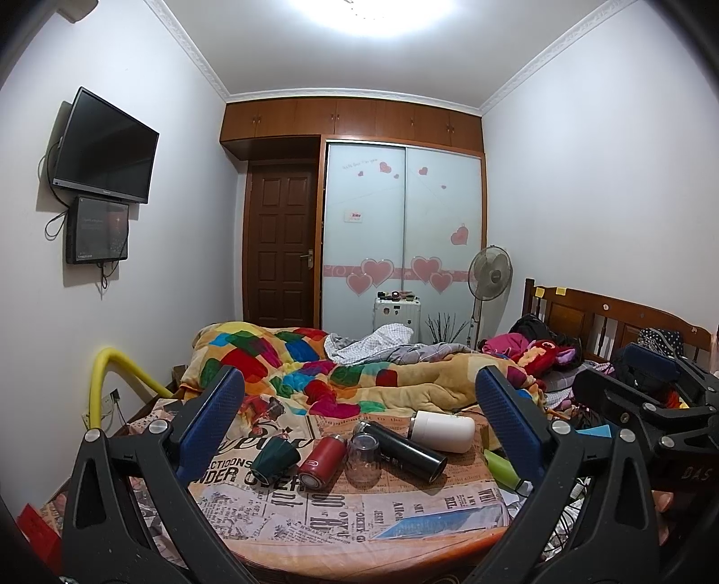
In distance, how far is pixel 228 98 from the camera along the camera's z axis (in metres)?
2.02

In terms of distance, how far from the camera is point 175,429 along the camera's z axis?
6.6 cm

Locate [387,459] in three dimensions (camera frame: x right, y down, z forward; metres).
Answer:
(0.055, 0.339, 0.477)

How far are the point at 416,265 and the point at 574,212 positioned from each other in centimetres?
145.0

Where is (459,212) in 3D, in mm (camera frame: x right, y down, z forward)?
(918, -713, 2381)

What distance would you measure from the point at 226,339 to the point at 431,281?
6.134 ft

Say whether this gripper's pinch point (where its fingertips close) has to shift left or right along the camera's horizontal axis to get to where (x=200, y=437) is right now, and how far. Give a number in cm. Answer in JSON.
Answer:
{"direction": "left", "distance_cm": 5.2}

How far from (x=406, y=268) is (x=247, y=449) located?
2.11 m

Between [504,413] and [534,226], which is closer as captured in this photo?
[504,413]

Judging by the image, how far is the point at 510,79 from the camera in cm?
153.1

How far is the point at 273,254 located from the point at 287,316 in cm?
71.2

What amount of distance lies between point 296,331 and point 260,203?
2049 millimetres

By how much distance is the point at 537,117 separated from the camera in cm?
138.4

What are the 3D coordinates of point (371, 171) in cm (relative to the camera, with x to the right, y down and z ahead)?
(10.7, -105.3, 231.5)

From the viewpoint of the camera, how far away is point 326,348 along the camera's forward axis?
1.29m

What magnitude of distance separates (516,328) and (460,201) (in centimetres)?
134.0

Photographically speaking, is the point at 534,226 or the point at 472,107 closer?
the point at 534,226

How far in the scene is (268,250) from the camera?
2940mm

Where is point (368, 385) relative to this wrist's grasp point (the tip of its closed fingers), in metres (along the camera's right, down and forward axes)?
(0.032, 0.329, 0.875)

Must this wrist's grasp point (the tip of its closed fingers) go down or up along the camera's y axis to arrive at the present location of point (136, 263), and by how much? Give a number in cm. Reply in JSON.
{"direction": "up", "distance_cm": 19.2}

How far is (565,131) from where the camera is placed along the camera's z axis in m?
1.14

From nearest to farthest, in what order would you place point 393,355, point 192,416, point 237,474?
point 192,416
point 237,474
point 393,355

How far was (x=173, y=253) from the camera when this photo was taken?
5.444ft

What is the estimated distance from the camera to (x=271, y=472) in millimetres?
408

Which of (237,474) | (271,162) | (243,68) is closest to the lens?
(237,474)

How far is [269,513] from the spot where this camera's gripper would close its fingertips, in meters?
0.44
